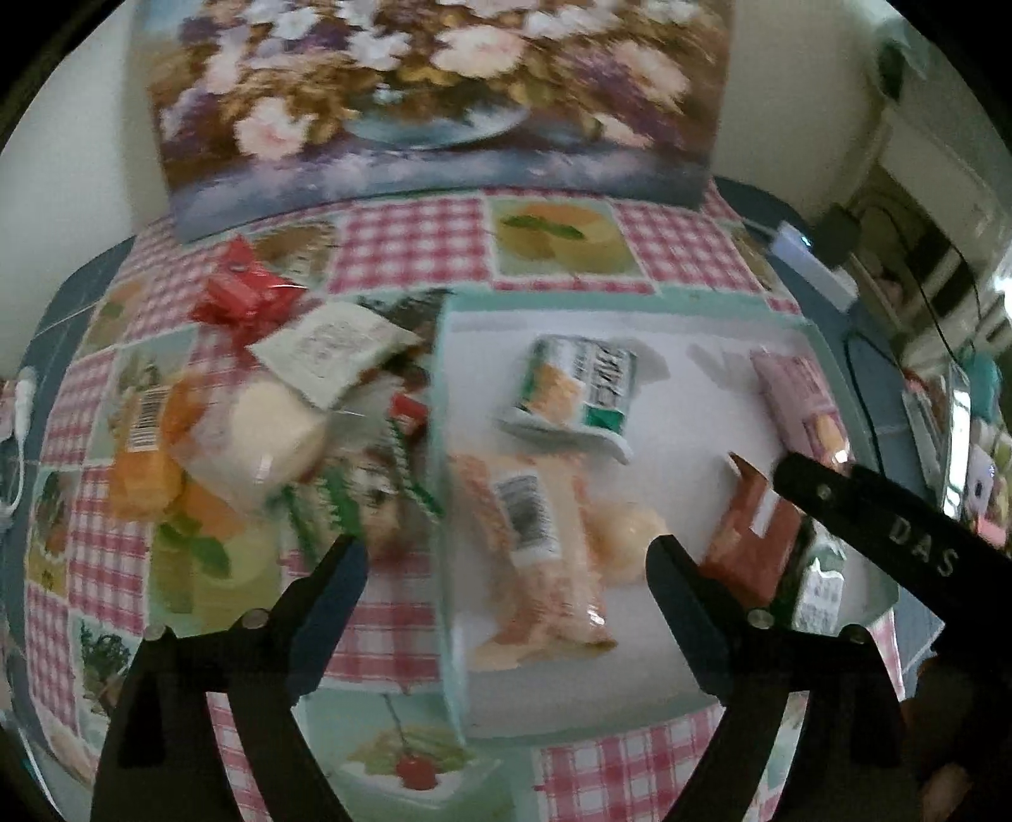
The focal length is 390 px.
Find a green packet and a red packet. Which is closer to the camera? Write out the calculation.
Green packet: at (577, 384), depth ≈ 19.1 cm
Red packet: at (750, 549), depth ≈ 15.9 cm
Comparison: 15.9 < 19.1
Closer to the camera: red packet
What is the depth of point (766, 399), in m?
0.229
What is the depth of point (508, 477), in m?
0.163
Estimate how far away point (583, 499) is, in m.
0.165
